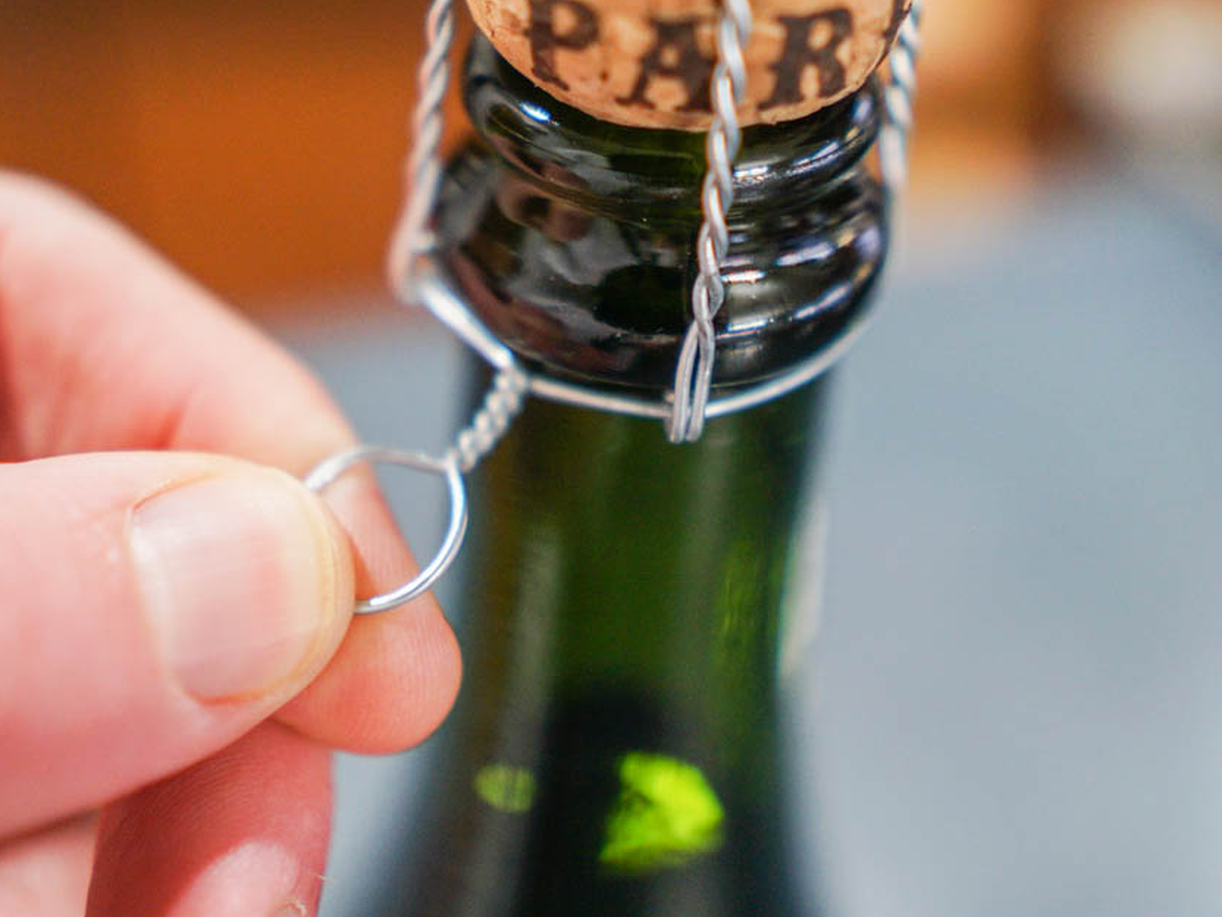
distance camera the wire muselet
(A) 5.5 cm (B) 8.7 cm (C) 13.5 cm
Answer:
(C)
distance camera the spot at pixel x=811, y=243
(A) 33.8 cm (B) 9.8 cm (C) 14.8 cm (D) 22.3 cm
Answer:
(C)
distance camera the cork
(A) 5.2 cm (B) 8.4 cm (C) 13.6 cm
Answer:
(C)
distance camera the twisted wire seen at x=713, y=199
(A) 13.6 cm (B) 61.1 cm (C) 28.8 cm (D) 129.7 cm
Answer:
(A)
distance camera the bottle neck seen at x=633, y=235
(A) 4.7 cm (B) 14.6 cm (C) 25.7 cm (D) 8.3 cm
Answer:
(B)
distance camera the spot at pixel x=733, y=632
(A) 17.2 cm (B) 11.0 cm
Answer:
(A)
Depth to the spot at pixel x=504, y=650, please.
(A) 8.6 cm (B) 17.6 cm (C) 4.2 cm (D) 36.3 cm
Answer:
(B)
